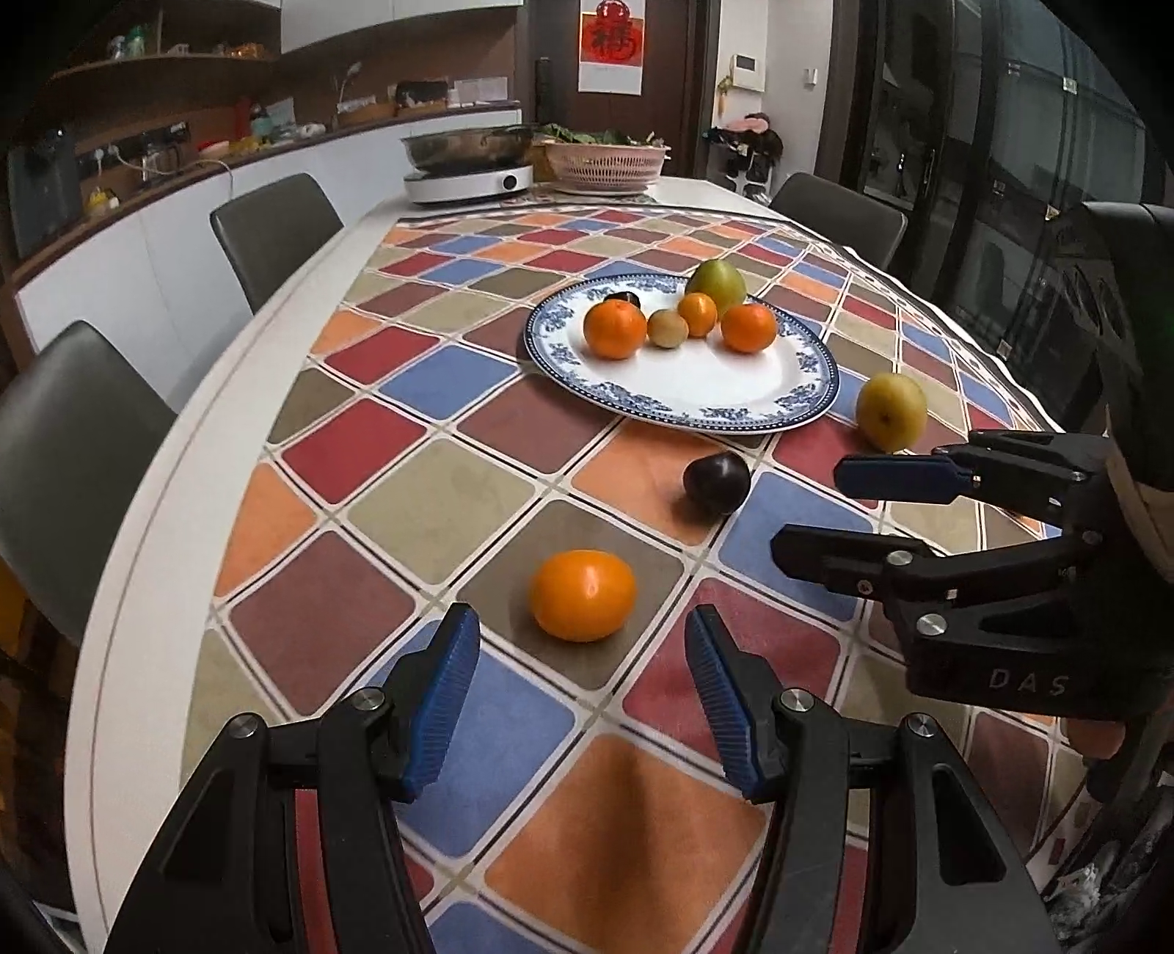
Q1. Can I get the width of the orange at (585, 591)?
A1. 3.6cm

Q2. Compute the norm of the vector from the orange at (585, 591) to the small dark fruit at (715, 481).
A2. 7.9cm

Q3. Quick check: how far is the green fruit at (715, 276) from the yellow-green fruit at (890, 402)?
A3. 16.3cm

